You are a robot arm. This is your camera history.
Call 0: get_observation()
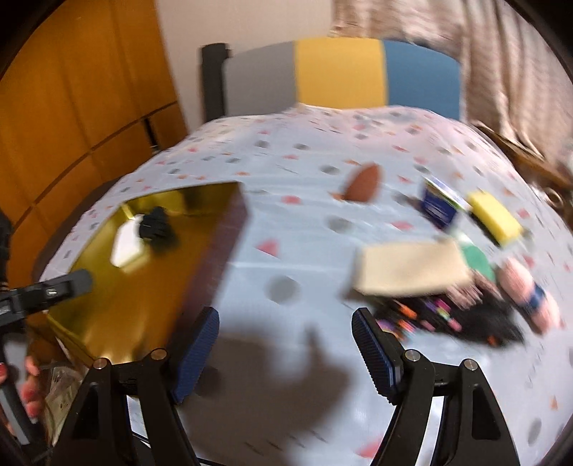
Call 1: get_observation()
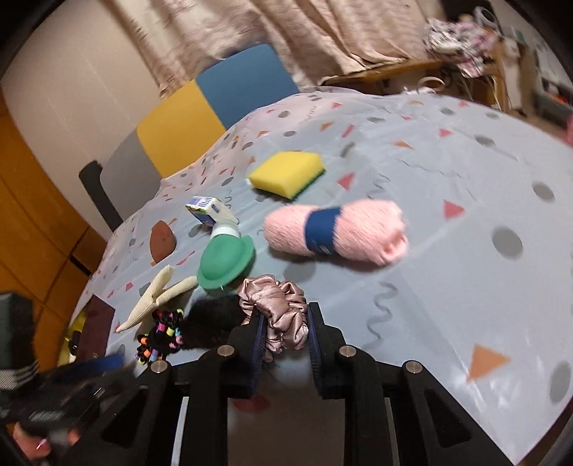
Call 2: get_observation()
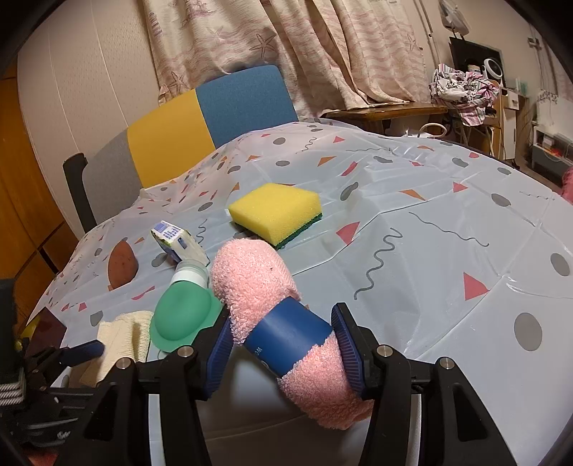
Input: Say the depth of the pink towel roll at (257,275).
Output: About 10.9 centimeters.
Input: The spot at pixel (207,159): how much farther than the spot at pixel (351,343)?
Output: About 63.2 centimeters.
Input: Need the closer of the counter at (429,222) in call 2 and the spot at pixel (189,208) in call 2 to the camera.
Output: The counter at (429,222) in call 2.
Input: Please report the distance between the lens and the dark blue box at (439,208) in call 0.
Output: About 24.8 centimeters.
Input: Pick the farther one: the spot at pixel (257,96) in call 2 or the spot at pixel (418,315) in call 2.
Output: The spot at pixel (257,96) in call 2.
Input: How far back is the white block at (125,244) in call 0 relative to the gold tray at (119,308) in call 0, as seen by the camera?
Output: About 5.7 centimeters.
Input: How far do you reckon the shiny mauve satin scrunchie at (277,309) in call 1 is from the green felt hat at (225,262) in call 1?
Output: About 12.3 centimeters.
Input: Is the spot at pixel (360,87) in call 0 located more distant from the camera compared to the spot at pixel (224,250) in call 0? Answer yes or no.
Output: Yes.
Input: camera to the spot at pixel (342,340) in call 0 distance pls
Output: About 17.7 centimeters.
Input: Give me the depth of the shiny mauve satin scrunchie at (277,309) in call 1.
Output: About 10.2 centimeters.
